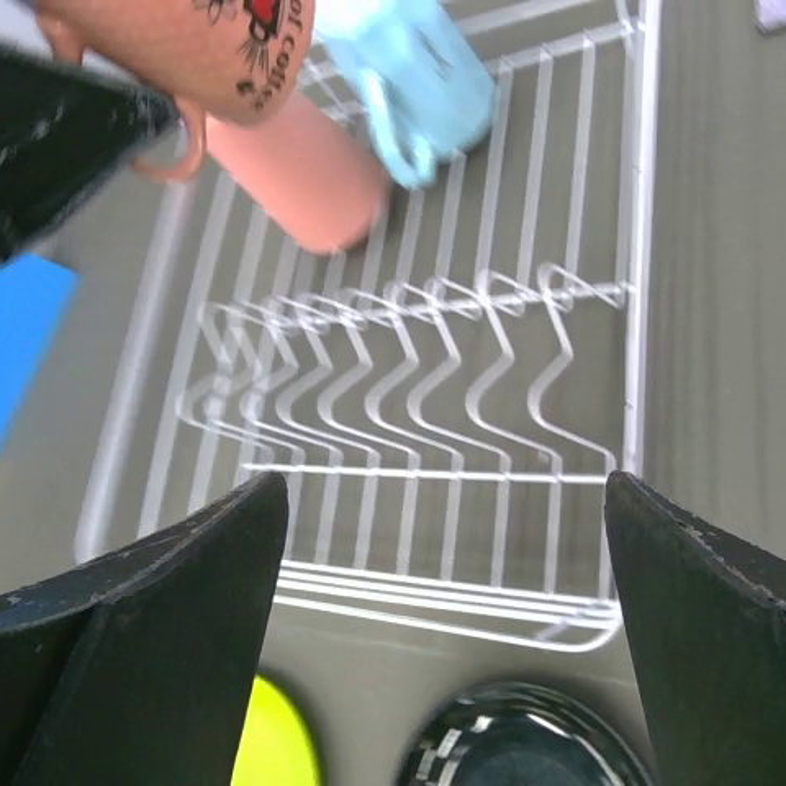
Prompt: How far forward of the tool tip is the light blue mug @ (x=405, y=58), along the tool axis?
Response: 32.2 cm

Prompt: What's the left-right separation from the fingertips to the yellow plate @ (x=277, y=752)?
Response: 10.8 cm left

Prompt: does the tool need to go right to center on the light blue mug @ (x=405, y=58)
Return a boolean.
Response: False

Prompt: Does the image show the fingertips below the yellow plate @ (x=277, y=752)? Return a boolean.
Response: False

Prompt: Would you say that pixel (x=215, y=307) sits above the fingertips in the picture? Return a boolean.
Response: True

